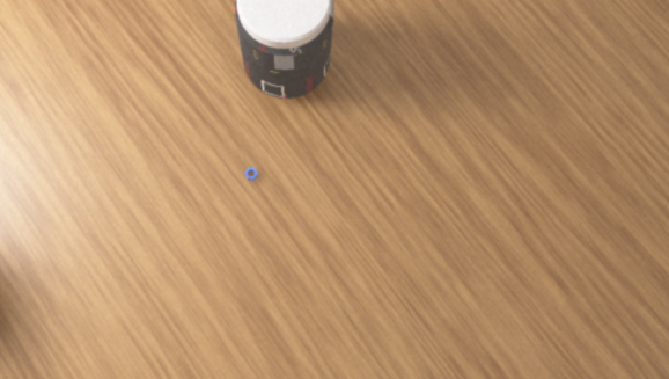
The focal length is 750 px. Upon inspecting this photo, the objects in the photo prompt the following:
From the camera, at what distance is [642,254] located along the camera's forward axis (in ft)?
2.142

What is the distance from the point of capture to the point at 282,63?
59.2 centimetres

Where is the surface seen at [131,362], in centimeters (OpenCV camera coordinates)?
(-16.9, 14.3, 61.0)

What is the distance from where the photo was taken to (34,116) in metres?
0.658

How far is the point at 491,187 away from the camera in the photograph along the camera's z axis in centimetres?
66.1

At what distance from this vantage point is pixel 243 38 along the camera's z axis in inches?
23.08

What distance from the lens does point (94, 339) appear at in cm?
61.3

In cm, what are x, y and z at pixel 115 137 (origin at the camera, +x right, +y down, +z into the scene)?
(-19.6, -4.7, 65.7)

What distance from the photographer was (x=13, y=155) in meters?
0.649

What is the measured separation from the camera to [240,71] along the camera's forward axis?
67.8cm

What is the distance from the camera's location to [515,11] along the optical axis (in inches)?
27.70
